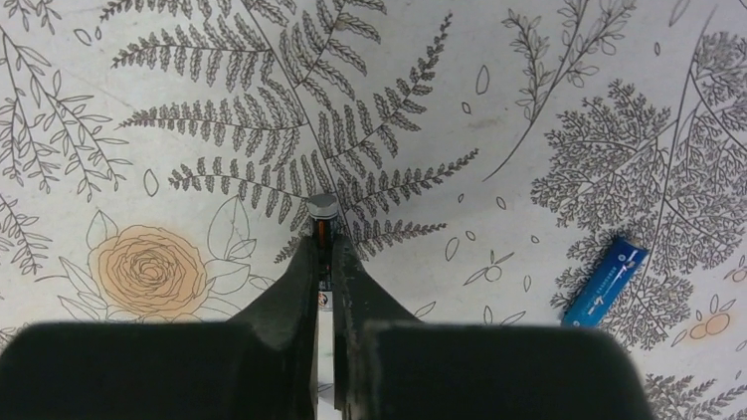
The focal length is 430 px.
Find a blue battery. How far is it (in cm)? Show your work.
Location: (622, 262)
Edges: (591, 278), (617, 296)
Apparent span = sqrt((617 - 591)**2 + (296 - 278)**2) = 32 px
Actual span ~ 1.1 cm
Distance from the camera = focal length * actual span / apparent span = 430 * 1.1 / 32 = 14.8 cm
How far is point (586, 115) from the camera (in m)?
0.137
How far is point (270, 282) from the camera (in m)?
0.157
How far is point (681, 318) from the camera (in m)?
0.176
